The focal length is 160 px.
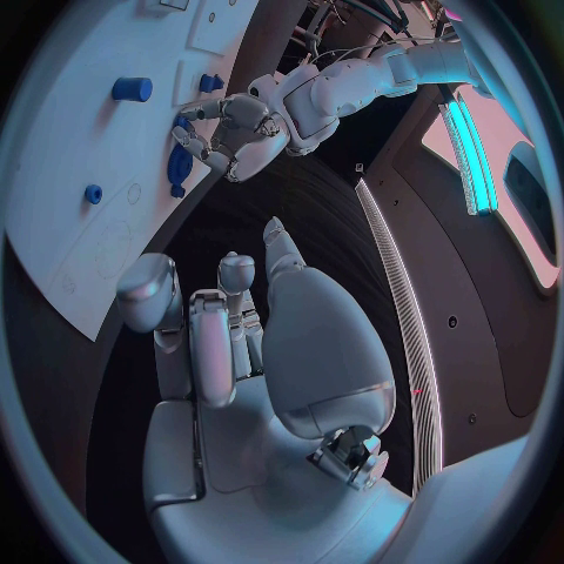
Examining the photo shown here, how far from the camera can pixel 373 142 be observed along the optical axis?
2155 millimetres

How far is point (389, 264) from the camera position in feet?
5.539

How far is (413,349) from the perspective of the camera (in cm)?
116.1

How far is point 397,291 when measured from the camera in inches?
59.24

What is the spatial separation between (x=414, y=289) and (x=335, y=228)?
1014mm

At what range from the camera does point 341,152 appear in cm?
228.6

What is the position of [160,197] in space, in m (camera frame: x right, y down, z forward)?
(-0.191, -0.109, 0.200)

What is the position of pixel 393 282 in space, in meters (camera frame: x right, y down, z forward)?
(1.380, 0.012, 1.590)

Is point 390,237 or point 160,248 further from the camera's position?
point 390,237

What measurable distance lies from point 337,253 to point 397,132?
260.9 centimetres

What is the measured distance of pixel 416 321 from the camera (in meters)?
1.218

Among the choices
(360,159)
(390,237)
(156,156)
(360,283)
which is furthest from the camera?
(360,159)

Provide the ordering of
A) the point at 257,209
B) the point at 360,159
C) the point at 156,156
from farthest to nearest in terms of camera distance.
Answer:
the point at 360,159
the point at 257,209
the point at 156,156

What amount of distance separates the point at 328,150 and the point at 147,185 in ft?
9.587

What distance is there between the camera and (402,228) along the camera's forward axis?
5.116 feet

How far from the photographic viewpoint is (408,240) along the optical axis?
4.784ft

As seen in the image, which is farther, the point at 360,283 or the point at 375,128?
the point at 375,128

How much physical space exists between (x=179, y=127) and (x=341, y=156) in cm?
298.1

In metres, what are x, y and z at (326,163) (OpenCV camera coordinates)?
(0.845, -1.649, 2.393)

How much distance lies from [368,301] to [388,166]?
2.074m

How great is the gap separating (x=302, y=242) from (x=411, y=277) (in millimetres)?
1320

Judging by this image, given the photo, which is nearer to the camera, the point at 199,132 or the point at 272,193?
the point at 199,132

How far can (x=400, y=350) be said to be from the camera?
119.3cm
